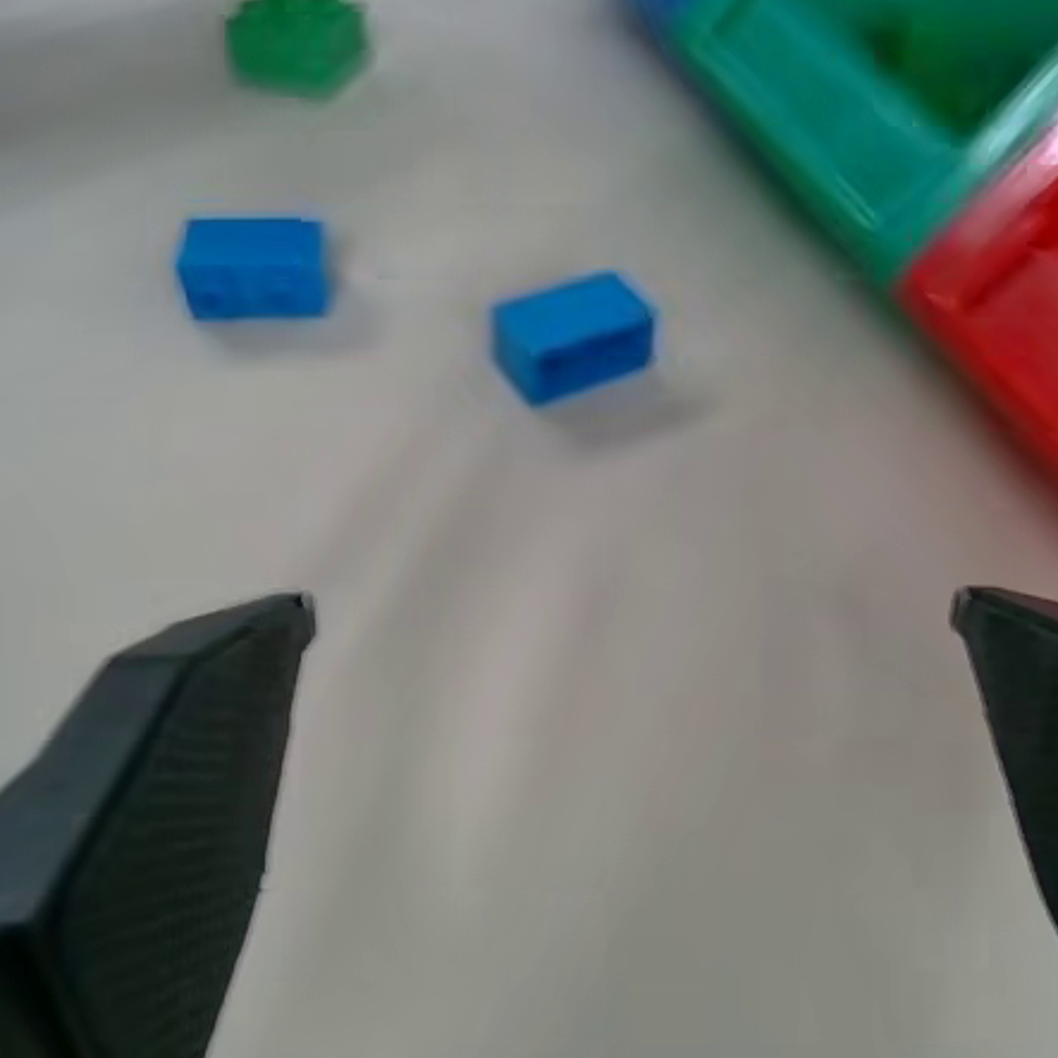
From the camera's viewpoint, on which side of the green block @ (297,44) is the blue block @ (583,333) not located: right or left?
Left.
If the photo were rotated 180 degrees, which side of the green block @ (297,44) would the blue block @ (583,333) be on, left or right?
Left.
